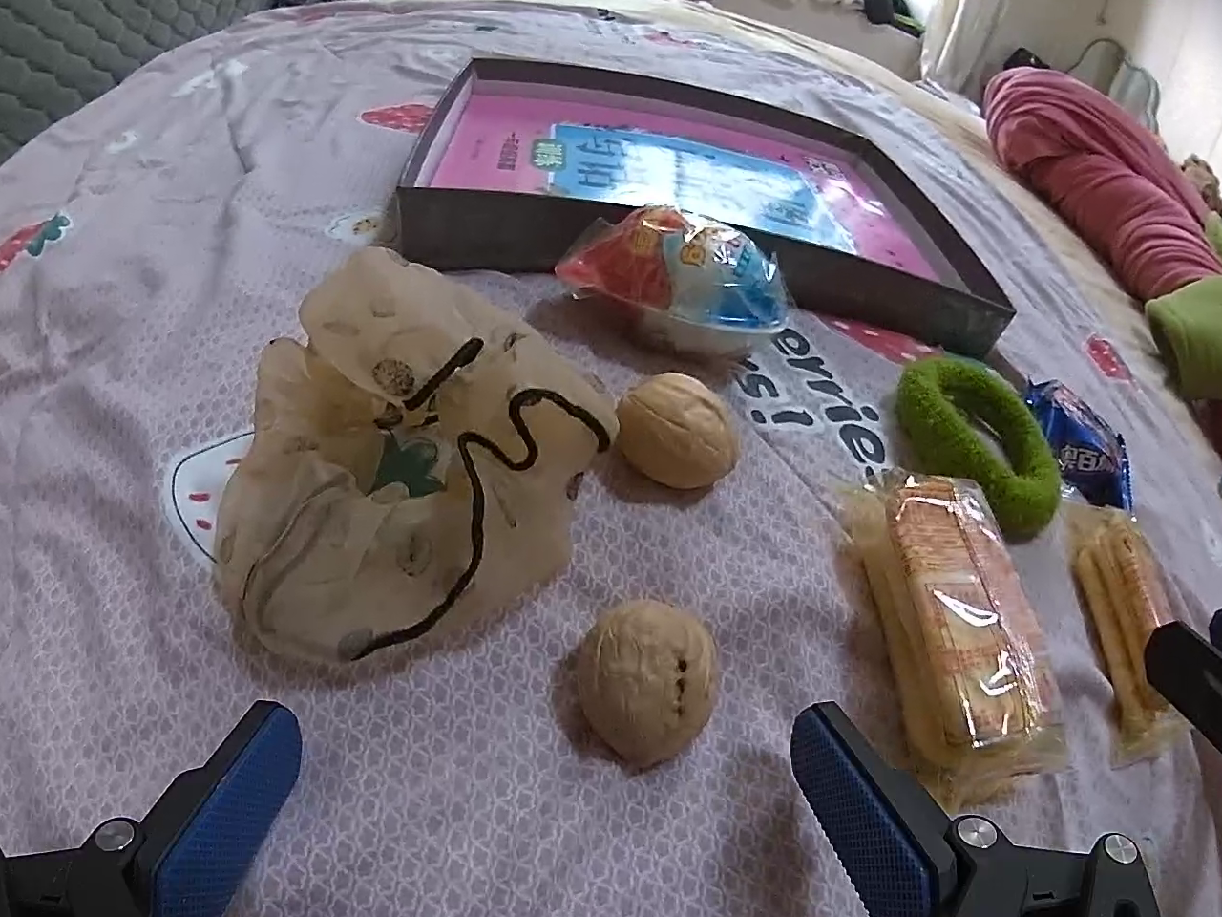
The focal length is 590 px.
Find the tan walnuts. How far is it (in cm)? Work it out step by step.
Pixel: (648, 693)
Opposite edges: (599, 741), (694, 614)
Size in pixels = √((694 − 599)² + (741 − 614)²) = 159 px
True size ≈ 3.2 cm
Distance from the camera = focal length × true size / size in pixels = 590 × 3.2 / 159 = 11.9 cm
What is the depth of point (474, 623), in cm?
12.5
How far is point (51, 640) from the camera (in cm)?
10.5
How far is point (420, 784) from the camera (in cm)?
10.5
